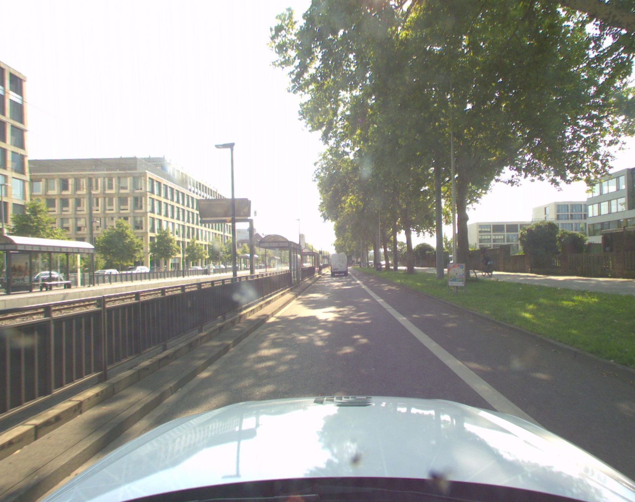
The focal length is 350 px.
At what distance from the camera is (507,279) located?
70.0ft

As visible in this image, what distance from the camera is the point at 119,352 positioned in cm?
447

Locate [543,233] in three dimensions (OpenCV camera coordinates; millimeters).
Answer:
(17342, -1312, 26231)

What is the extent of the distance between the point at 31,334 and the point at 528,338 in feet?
29.9

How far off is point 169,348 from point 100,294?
17.9 metres

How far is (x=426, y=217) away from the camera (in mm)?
41398

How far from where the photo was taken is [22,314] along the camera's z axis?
1286cm

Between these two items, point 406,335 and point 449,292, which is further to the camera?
point 449,292

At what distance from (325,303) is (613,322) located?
8.88 meters

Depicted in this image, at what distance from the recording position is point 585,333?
617cm

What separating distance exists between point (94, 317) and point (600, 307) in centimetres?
1232

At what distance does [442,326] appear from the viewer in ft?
26.0

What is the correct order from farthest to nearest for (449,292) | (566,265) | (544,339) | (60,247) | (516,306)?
(566,265) → (60,247) → (449,292) → (516,306) → (544,339)

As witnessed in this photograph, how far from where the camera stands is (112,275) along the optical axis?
28771 mm

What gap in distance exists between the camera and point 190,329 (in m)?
6.45

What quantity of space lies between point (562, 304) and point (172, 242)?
60.3 meters

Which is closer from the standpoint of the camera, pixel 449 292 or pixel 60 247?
pixel 449 292

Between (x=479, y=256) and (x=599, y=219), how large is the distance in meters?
44.6

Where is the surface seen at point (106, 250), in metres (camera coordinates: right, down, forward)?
(-27.32, -0.03, 47.96)

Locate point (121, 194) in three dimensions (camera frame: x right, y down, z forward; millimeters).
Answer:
(-36278, -10341, 68737)

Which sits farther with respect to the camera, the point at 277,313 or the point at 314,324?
the point at 277,313

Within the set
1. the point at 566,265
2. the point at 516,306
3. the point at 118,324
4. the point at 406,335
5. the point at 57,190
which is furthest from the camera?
the point at 57,190

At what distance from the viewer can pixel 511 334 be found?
676cm
